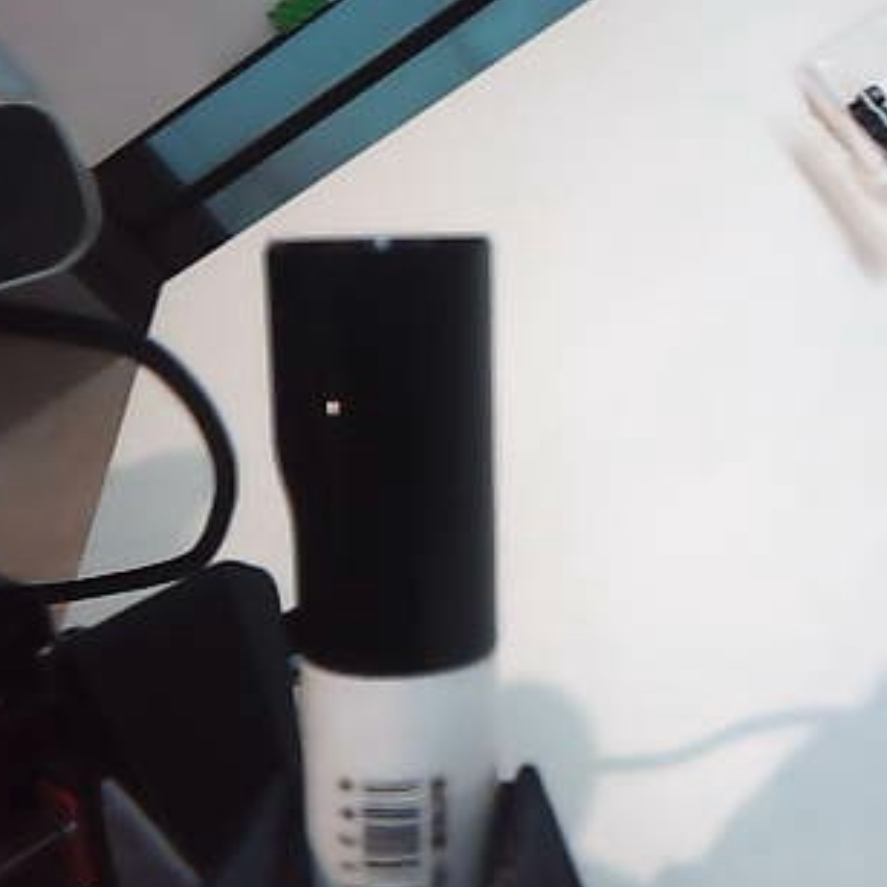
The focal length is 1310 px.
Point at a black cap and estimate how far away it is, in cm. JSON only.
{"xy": [379, 316], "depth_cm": 8.8}
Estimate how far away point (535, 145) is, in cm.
64.0
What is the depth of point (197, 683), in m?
0.159
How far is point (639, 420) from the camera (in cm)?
42.2
